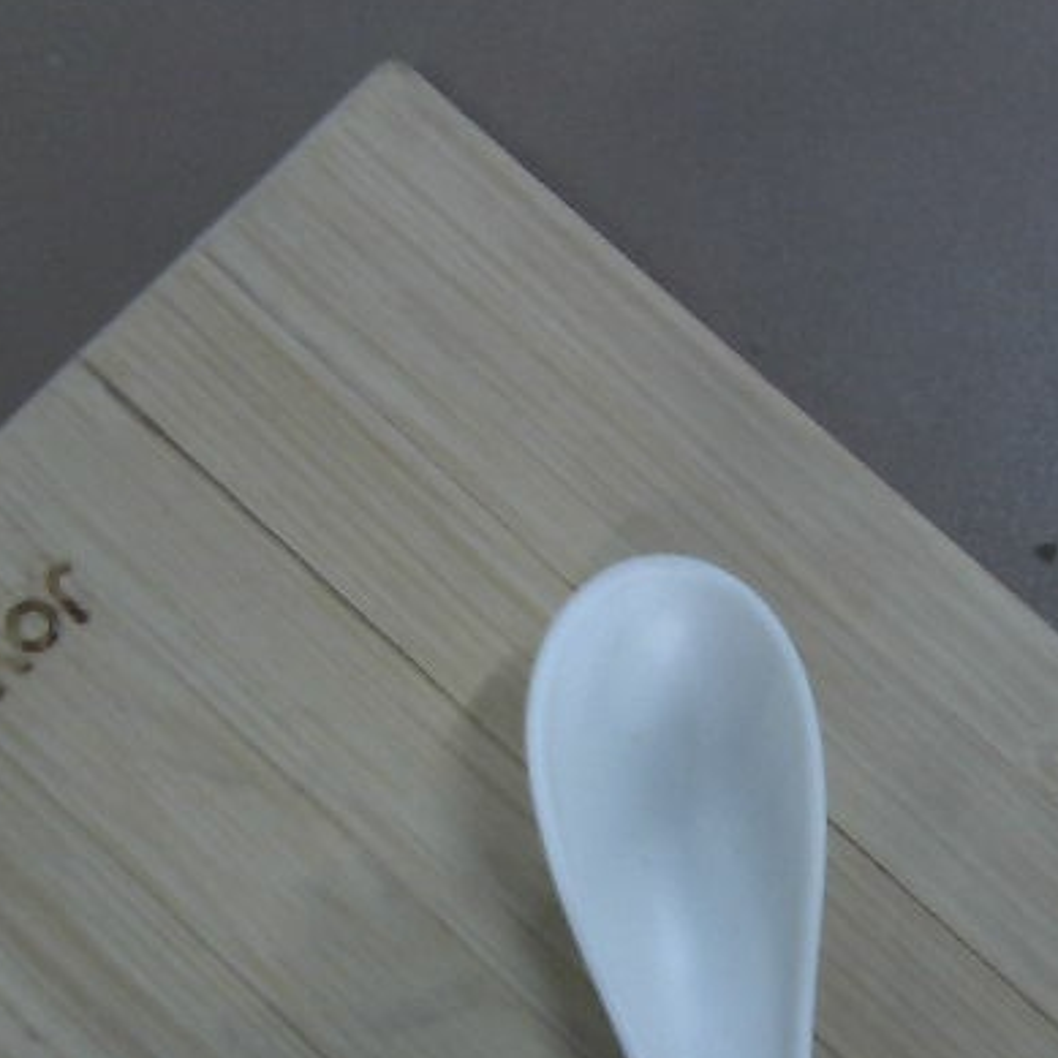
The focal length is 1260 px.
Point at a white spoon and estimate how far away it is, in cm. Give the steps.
Position in the image: (673, 738)
Edge pixels: (569, 922), (820, 922)
Span in the image = 820 - 569 = 251 px
True span ≈ 3.1 cm
Distance from the camera = focal length * true span / span in the image = 1260 * 3.1 / 251 = 15.6 cm
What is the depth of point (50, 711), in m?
0.17
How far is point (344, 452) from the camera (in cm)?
17.4
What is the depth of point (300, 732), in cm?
16.8
